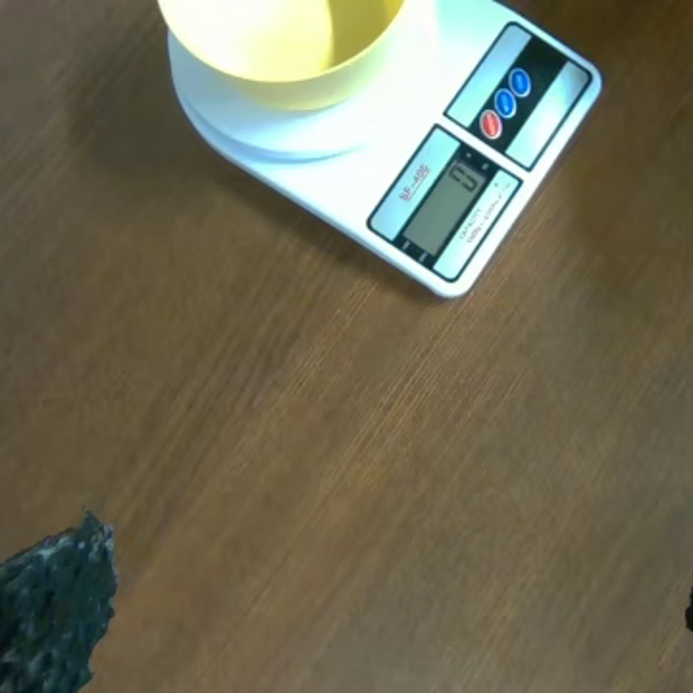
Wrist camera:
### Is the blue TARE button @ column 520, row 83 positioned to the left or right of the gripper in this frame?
right

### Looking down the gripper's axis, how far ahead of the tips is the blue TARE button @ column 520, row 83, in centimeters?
29.2 cm

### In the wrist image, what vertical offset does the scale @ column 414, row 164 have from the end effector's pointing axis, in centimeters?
1.5 cm up

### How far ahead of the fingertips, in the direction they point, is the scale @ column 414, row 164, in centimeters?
26.3 cm

